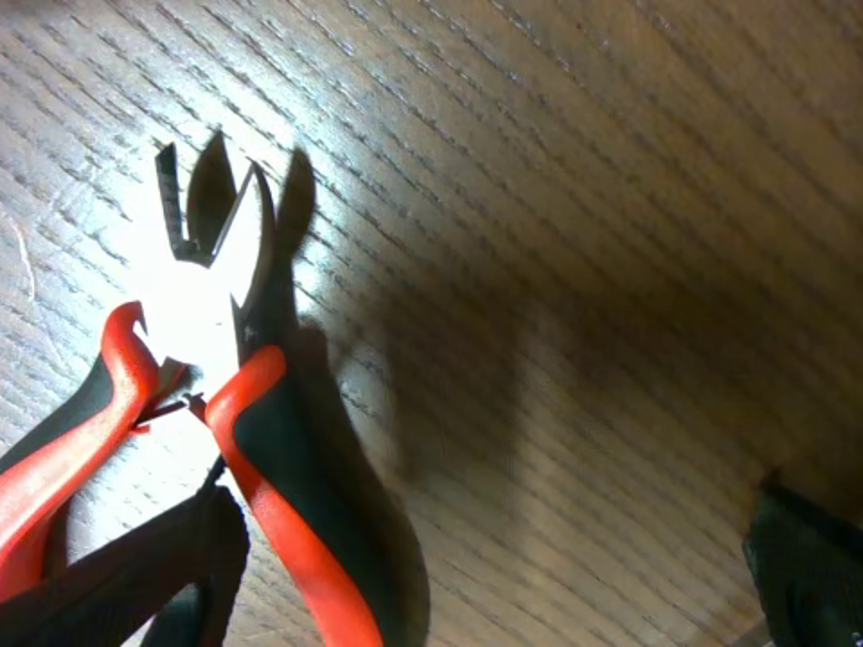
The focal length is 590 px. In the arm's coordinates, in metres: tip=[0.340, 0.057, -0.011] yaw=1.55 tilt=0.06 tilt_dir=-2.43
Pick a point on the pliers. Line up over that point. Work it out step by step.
Pliers: pixel (177, 329)
Going straight down, the gripper lands at: (493, 512)
Error right in the image ≈ -0.043 m
Error up in the image ≈ 0.037 m
Image right, in the arm's axes = (cos(yaw), sin(yaw)) = (cos(1.55), sin(1.55)) = (0.021, 1.000)
Image up, in the arm's axes = (-sin(yaw), cos(yaw)) = (-1.000, 0.021)
Move = error right × image right + error up × image up = -0.043 × (0.021, 1.000) + 0.037 × (-1.000, 0.021) = (-0.038, -0.042) m
Goal = tip + move = (0.340, 0.057) + (-0.038, -0.042) = (0.302, 0.015) m
Distance to move = √((-0.038)² + (-0.042)²) = 0.057 m
Lined up before the move (within 0.02 m)? 0.057 ≥ 0.02, so no
